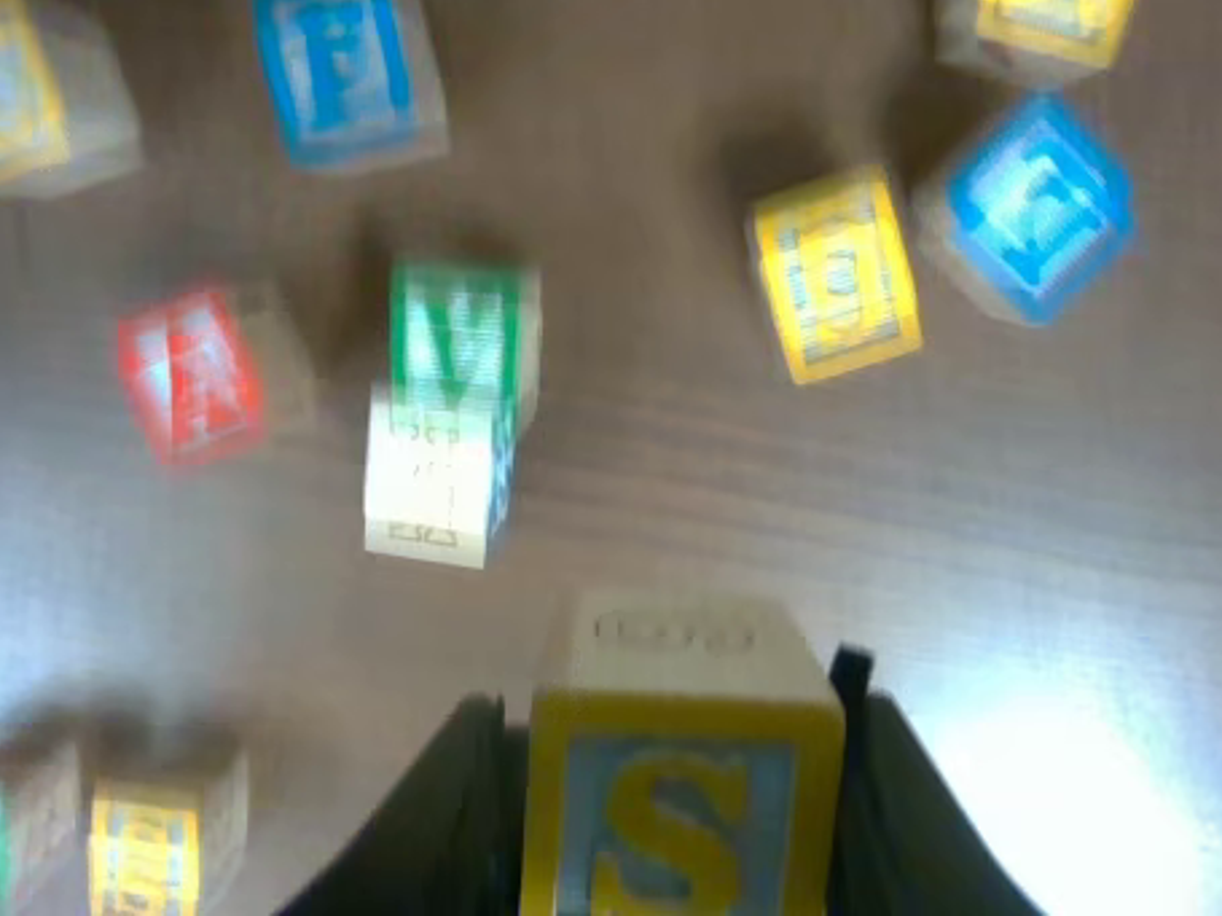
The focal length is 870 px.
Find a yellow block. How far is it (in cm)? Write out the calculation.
Position in the image: (828, 229)
Endpoints: (813, 183), (861, 367)
Apparent size = √((861 - 813)² + (367 - 183)²) = 190 px
Real size ≈ 4.3 cm
Distance = focal length × real size / apparent size = 870 × 4.3 / 190 = 19.7 cm
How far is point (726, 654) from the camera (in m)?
0.091
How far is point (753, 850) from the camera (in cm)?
8.1
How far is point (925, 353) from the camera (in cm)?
22.9
